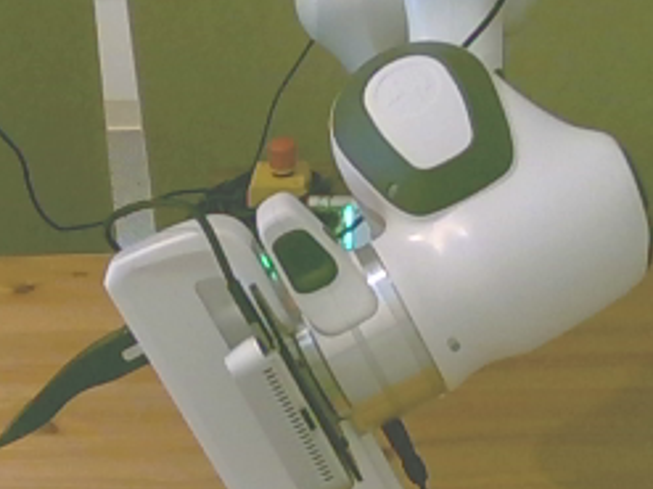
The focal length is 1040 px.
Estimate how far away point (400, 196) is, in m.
0.511
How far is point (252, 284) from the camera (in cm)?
50.7
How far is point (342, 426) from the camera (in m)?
0.532
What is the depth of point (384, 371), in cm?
49.9
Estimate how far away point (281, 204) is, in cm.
50.5
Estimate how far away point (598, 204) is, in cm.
48.6
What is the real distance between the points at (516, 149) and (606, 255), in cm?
6.8
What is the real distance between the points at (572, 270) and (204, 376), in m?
0.185
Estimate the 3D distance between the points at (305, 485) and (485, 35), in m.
0.320
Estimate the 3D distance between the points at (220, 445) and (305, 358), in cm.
6.6
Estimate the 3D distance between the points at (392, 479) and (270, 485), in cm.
6.7
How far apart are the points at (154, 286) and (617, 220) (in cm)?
22.2
